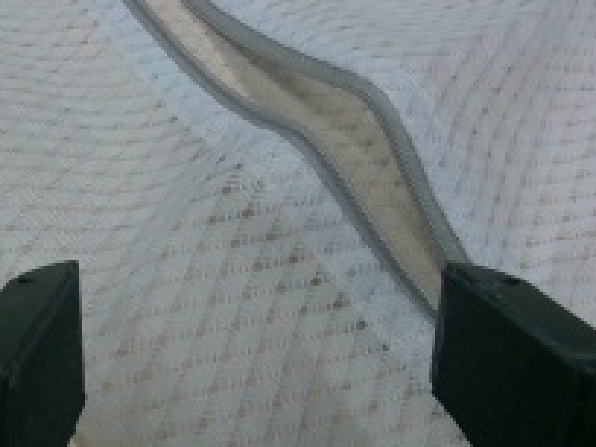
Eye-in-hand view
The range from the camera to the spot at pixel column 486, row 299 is 4 in.
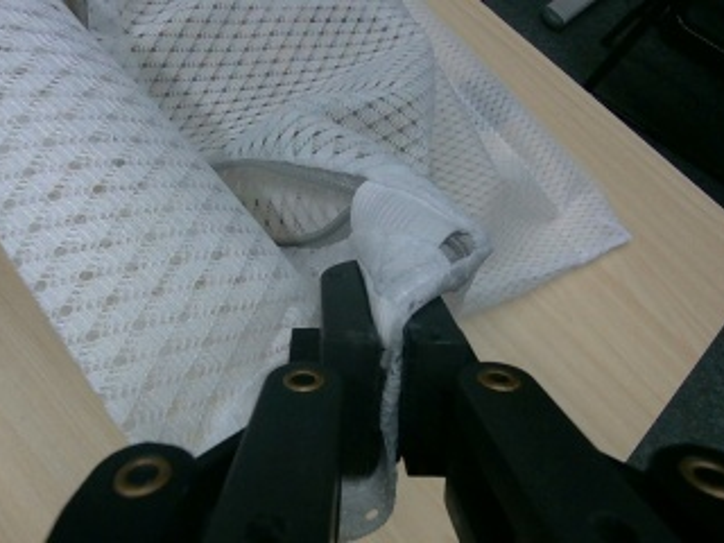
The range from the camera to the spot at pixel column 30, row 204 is 5 in.
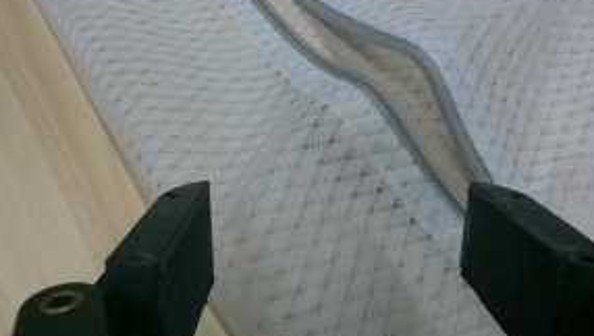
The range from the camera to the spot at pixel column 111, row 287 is 3 in.
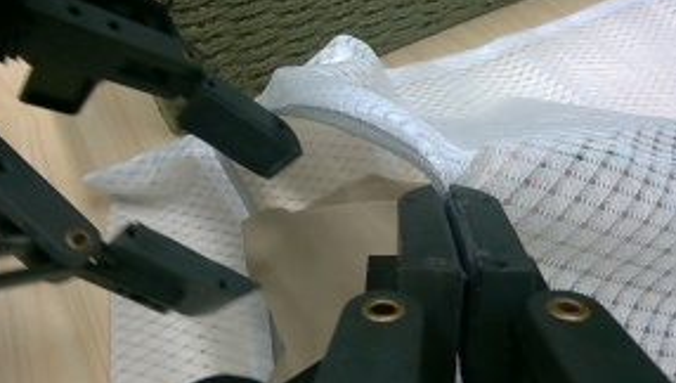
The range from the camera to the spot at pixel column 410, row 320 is 3 in.
